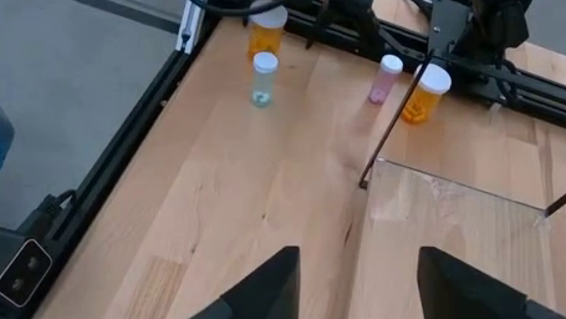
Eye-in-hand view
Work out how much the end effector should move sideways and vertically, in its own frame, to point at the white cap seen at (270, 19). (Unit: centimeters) 7.1 centimeters to the left and 9.0 centimeters up
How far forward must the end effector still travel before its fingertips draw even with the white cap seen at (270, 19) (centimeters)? about 42.3 centimeters
